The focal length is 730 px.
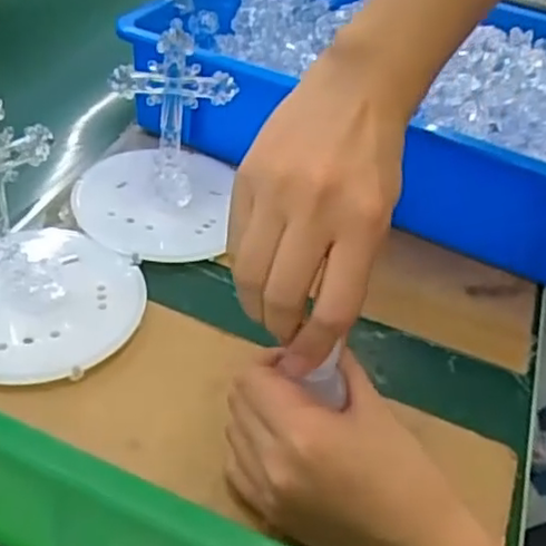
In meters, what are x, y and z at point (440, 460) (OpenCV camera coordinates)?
(0.087, 0.097, 0.407)

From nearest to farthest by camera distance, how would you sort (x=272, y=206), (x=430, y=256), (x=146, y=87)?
(x=272, y=206) < (x=146, y=87) < (x=430, y=256)

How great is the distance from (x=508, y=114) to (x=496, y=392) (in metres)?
0.241

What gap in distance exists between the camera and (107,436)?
0.380 m

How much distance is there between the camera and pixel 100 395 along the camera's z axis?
0.395 meters

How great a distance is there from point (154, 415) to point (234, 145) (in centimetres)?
23.1

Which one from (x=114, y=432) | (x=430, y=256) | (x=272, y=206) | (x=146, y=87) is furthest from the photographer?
(x=430, y=256)

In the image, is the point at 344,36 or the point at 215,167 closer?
the point at 344,36

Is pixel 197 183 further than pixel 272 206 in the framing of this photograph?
Yes

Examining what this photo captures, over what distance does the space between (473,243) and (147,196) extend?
0.743 feet

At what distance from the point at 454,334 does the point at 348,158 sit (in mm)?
213

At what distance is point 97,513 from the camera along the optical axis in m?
0.261

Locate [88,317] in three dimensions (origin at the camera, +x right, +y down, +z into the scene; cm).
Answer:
(-10.7, 2.5, 42.2)

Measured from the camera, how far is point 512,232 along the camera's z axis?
1.680ft

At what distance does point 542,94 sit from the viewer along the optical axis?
1.882 feet

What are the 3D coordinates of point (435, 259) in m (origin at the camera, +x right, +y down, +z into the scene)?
(0.111, -0.011, 0.521)

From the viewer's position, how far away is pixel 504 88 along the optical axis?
0.578 m

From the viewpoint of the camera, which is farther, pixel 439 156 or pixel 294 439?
pixel 439 156

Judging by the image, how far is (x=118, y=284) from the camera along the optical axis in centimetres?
44.5

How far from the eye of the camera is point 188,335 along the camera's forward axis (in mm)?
430

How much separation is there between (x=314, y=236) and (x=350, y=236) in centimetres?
1.4

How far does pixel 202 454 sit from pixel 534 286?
25.6 centimetres

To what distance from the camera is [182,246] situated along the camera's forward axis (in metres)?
0.478
